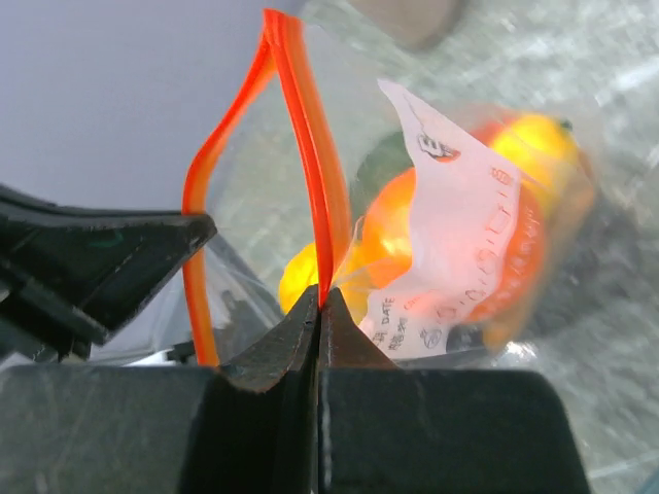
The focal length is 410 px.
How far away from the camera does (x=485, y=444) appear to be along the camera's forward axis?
3.0 centimetres

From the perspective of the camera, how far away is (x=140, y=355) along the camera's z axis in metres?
0.80

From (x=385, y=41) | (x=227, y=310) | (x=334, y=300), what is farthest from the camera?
(x=227, y=310)

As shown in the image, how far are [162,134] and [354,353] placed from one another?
0.62 m

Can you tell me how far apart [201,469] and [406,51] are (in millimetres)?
516

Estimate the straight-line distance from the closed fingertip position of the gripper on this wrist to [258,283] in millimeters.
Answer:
490

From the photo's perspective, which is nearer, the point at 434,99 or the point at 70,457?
the point at 70,457

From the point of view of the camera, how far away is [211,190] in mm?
725

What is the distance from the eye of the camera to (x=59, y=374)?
0.03 metres

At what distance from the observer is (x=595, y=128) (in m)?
0.35

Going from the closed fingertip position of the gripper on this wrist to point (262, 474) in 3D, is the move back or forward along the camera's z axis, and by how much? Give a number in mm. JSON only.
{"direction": "back", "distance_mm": 95}

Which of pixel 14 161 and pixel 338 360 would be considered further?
pixel 14 161

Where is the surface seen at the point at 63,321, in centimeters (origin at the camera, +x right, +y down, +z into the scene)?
(-13.3, 3.7, 19.4)

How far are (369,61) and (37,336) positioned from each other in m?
0.46

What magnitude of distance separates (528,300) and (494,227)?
198 millimetres

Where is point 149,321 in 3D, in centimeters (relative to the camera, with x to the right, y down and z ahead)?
(-37.2, 15.2, 79.6)

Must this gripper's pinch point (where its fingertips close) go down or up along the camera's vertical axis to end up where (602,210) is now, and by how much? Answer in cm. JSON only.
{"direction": "up", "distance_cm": 4.8}

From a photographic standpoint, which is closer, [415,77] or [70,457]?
[70,457]

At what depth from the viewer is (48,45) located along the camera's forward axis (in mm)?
468

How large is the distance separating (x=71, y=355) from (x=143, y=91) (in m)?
0.47

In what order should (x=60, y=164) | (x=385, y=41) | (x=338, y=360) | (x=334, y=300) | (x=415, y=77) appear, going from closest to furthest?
(x=338, y=360), (x=334, y=300), (x=415, y=77), (x=385, y=41), (x=60, y=164)

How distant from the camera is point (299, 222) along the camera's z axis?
57.6 cm

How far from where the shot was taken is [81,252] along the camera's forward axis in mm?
199

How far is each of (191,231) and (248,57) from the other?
1.597 ft

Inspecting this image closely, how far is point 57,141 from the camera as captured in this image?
0.53 m

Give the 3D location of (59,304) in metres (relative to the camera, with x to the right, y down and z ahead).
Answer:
(-0.133, 0.028, 0.191)

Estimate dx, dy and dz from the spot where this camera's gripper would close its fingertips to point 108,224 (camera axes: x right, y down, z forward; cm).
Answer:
(-11.1, -2.9, 5.5)
